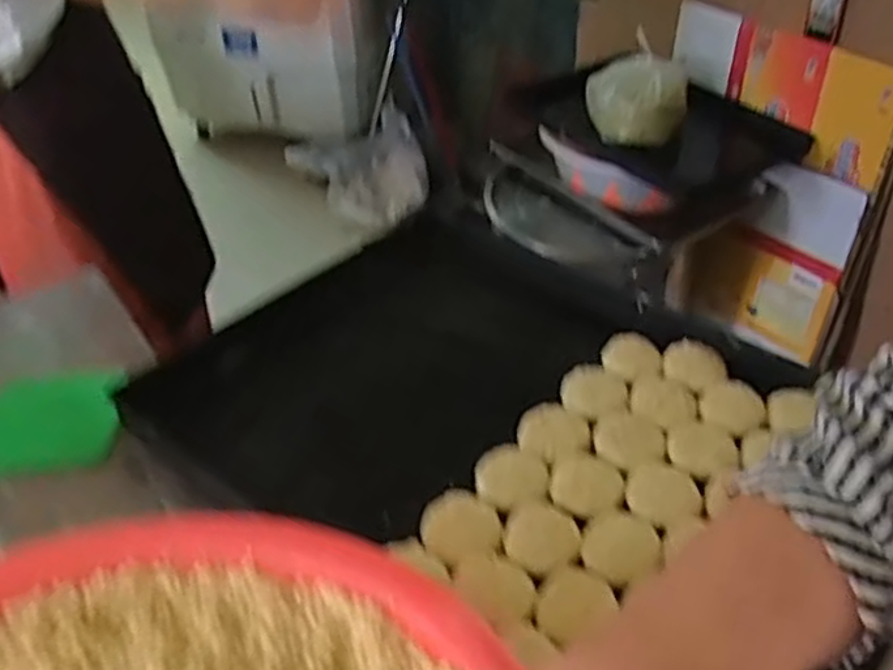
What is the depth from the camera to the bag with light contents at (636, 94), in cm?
164.4
